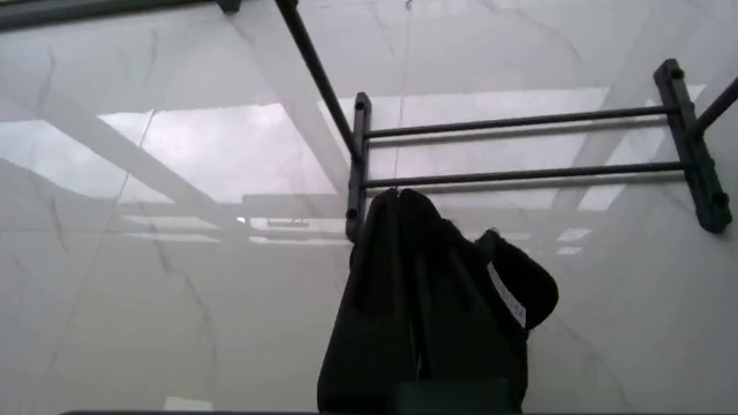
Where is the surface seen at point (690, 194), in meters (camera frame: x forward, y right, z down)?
(0.748, 0.658, -0.027)

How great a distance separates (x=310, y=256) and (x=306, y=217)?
0.101 metres

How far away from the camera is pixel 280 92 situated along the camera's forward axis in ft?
3.602

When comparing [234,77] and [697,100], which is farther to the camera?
[234,77]

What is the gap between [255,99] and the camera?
110.7 cm

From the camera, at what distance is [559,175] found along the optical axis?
804 mm

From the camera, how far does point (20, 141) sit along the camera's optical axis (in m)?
1.249

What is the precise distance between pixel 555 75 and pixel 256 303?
2.982 feet

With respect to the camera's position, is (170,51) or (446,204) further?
(170,51)

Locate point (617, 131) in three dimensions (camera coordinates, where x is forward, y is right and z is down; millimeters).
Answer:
(836, 569, -171)

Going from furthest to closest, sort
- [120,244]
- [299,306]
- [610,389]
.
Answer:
[120,244], [299,306], [610,389]

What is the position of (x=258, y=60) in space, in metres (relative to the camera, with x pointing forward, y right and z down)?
(1.174, -0.333, -0.463)

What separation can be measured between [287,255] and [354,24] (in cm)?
74.8

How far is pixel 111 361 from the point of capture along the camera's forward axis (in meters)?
0.832

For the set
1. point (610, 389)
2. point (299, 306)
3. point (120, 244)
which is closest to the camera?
point (610, 389)

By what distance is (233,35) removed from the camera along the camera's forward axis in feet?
4.121

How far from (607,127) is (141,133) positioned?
1.275 m

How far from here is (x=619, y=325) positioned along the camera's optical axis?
0.680 meters

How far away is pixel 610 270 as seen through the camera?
2.367 ft

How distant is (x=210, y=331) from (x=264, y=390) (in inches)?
7.33

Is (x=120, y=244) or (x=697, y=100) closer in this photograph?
(x=697, y=100)

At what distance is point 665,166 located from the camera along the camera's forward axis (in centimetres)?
75.4

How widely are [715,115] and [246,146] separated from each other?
104.7 cm
